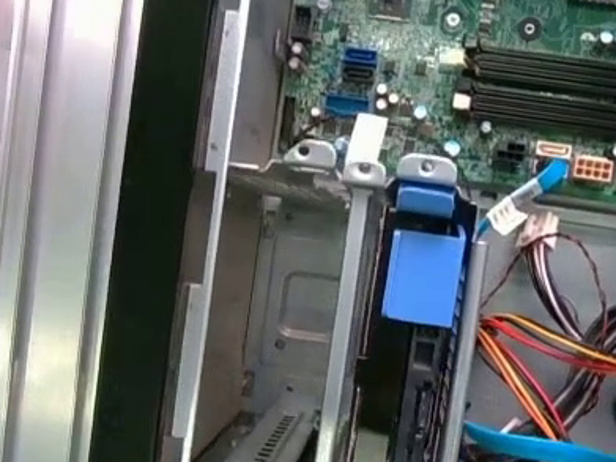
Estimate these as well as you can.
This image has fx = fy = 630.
### What's the depth to the spot at pixel (508, 402)? Tell me briefly.
Close to 321 millimeters.

### I want the one farther from the camera, the spot at pixel (259, 379) or the spot at pixel (358, 245). Answer in a sentence.
The spot at pixel (259, 379) is farther.

### From the camera's point of view, is the spot at pixel (555, 54) more than 530 millimeters away?
No

### Give me the depth of the spot at pixel (588, 429). Tell me briefly.
315 millimeters.

### How much distance lies between the spot at pixel (259, 379) and the spot at pixel (508, 402), point to point? Tell me briefly.
Close to 136 millimeters.

### Nearer to camera: the spot at pixel (241, 418), or the spot at pixel (446, 396)? Tell me briefly.
Going with the spot at pixel (446, 396).

